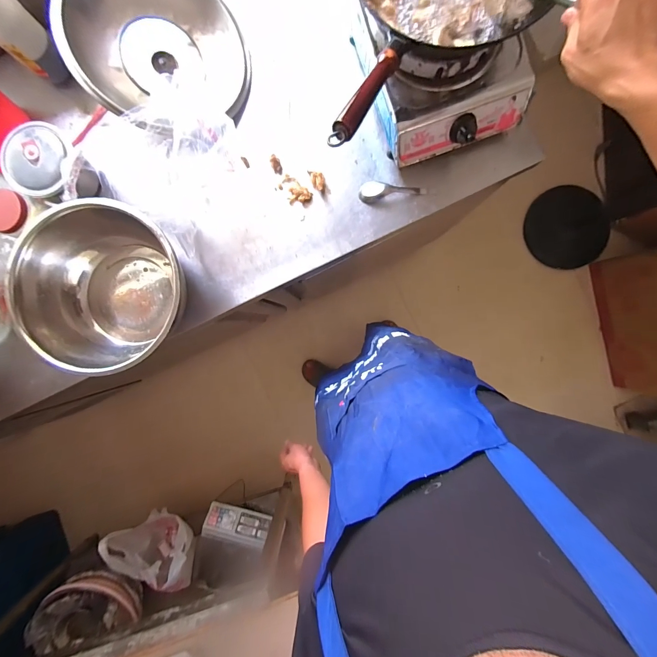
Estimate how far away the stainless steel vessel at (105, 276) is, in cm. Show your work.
Opposite edges: (5, 288), (185, 288)
Real span: about 37.7 cm
Span in the image = 185 - 5 = 180 px
Focal length: about 310 px
Depth = focal length * real span / span in the image = 310 * 37.7 / 180 = 64.9 cm
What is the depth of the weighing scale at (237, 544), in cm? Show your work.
Opposite edges: (237, 505), (215, 588)
Real span: about 35.4 cm
Span in the image = sqrt((237 - 215)^2 + (588 - 505)^2) = 86 px
Depth = focal length * real span / span in the image = 310 * 35.4 / 86 = 127.6 cm
